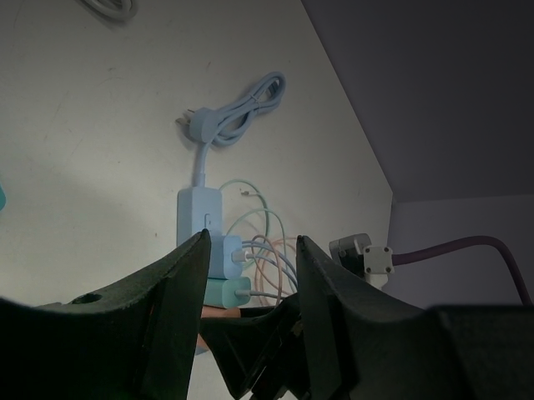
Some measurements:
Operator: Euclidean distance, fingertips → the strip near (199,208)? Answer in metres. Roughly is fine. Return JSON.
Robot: {"estimate_m": 0.21}
